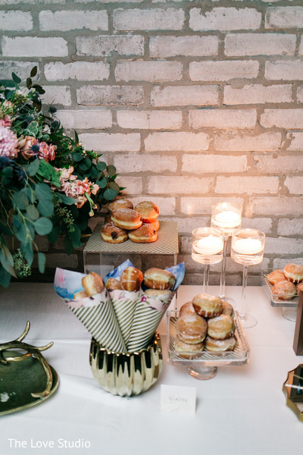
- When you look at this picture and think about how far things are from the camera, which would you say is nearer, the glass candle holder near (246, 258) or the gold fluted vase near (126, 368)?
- the gold fluted vase
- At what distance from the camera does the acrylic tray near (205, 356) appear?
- 1.45 metres
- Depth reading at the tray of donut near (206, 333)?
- 1.47 metres
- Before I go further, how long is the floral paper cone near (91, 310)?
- 0.24 metres
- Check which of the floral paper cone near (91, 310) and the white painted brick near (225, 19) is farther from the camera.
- the white painted brick
